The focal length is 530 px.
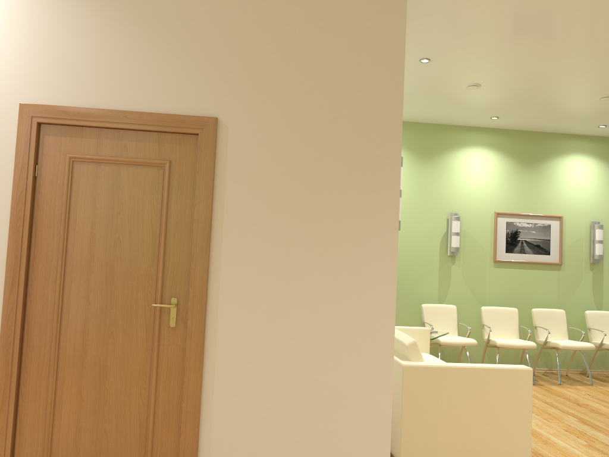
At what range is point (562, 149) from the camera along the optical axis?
24.5ft

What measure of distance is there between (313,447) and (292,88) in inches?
77.2

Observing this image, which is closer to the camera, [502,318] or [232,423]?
[232,423]

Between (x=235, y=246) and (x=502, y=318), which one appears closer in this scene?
(x=235, y=246)

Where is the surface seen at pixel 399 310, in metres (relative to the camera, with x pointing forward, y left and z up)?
(7.10, -1.28, -1.10)

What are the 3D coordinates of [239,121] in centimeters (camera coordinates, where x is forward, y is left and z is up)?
(290, 36, 59)

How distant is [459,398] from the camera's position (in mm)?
3368

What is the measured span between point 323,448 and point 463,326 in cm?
480

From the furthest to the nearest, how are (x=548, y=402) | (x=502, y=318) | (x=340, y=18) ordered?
(x=502, y=318), (x=548, y=402), (x=340, y=18)

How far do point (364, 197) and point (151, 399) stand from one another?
5.15 feet

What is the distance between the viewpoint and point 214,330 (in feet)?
9.25

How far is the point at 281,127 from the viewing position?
2919mm

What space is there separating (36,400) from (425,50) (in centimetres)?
414

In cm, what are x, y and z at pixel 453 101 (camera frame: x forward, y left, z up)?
(629, -178, 151)

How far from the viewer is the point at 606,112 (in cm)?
642

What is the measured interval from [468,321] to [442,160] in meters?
2.23

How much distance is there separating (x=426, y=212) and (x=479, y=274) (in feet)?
3.68

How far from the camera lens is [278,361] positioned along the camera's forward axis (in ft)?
9.33

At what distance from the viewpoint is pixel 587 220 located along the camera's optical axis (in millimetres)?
7449

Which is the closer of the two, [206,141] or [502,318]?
[206,141]

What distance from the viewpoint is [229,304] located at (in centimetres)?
284

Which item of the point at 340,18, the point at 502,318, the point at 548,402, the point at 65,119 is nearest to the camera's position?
the point at 65,119

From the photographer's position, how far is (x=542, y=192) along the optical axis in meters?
7.40
